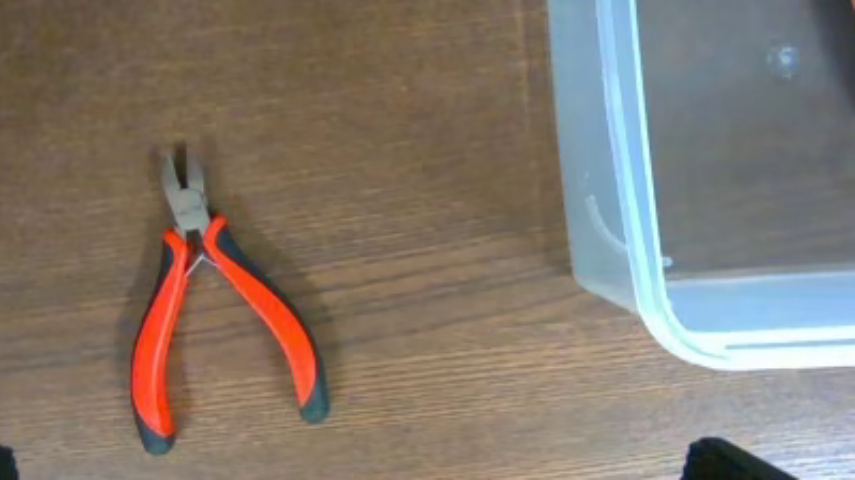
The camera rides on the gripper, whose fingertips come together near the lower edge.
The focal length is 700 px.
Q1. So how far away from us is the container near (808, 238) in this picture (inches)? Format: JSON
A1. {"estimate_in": 10}

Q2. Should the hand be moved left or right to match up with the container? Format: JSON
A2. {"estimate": "right"}

